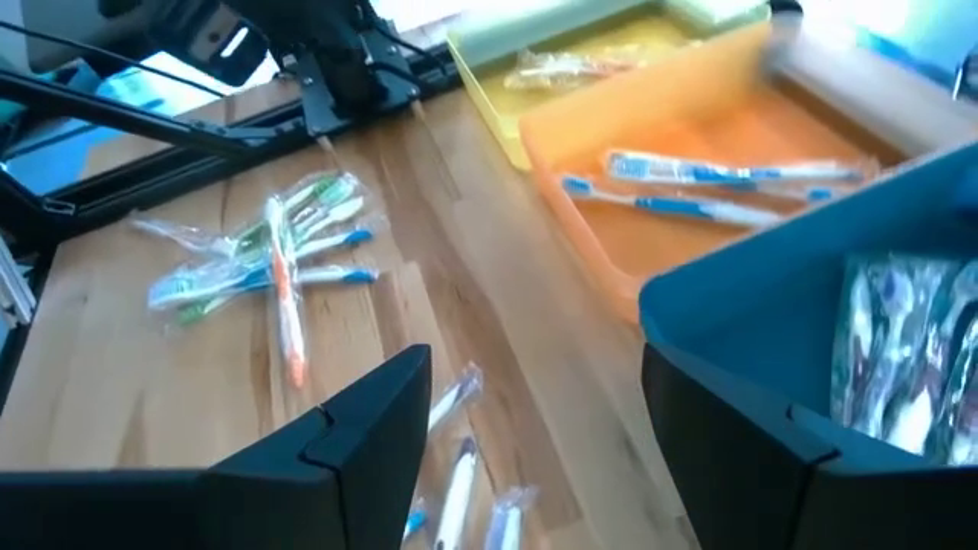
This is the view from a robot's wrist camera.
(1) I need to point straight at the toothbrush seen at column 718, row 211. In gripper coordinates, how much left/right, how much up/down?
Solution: Right 15.1 centimetres and down 2.8 centimetres.
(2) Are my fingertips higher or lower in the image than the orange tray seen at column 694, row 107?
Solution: Lower.
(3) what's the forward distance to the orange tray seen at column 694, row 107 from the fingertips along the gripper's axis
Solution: 36.9 centimetres.
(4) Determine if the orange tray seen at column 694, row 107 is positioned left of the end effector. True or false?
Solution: False.
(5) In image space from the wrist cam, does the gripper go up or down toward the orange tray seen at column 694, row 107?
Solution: Up.
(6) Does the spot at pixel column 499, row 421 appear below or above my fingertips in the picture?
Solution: Below.
